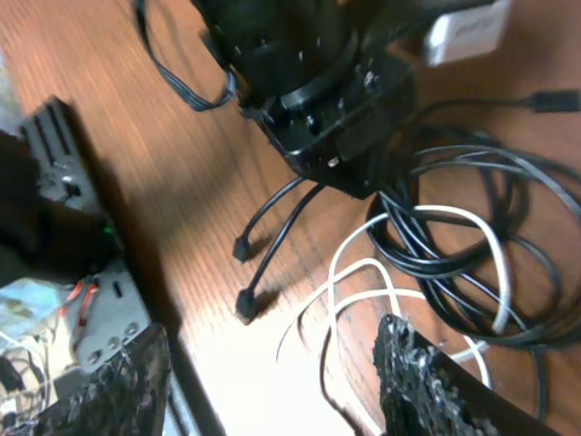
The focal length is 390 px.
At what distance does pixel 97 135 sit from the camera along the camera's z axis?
40.7 centimetres

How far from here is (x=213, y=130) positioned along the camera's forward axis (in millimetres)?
361

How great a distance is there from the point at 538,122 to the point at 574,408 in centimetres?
17.8

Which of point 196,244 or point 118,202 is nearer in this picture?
point 196,244

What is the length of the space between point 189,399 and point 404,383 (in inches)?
9.45

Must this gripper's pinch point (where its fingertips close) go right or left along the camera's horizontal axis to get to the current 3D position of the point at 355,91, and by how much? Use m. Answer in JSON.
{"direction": "right", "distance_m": 0.036}

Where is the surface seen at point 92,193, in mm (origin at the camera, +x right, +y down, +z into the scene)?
(-179, -23, 343)

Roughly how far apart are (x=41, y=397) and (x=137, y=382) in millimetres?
1569

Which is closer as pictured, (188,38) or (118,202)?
(118,202)

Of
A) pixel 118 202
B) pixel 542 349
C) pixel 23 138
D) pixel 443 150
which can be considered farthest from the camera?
pixel 23 138

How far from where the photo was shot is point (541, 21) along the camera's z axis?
30.1 cm

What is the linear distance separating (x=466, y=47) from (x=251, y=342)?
0.750 feet

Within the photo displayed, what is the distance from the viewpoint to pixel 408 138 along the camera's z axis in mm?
302

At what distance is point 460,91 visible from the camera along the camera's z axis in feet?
0.991

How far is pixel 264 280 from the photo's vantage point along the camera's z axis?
0.300m

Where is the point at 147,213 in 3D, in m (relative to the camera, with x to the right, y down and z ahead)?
(-0.133, -0.004, 0.354)

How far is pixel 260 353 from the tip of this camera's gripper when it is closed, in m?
0.200

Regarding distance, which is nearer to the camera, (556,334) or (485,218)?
(556,334)

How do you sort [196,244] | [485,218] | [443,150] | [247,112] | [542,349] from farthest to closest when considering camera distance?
[196,244] → [443,150] → [485,218] → [542,349] → [247,112]

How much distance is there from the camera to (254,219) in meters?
0.302

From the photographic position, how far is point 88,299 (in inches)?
11.98

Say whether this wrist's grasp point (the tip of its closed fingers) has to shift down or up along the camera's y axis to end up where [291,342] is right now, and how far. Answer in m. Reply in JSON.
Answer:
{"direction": "down", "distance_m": 0.054}

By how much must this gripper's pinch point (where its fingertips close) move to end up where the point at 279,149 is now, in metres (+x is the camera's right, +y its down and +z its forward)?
(0.001, -0.067, 0.091)

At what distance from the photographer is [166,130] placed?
37.9cm

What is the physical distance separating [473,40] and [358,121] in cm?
7.7

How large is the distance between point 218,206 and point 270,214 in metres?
0.049

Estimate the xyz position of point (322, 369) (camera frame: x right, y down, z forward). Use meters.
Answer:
(0.021, 0.103, 0.269)
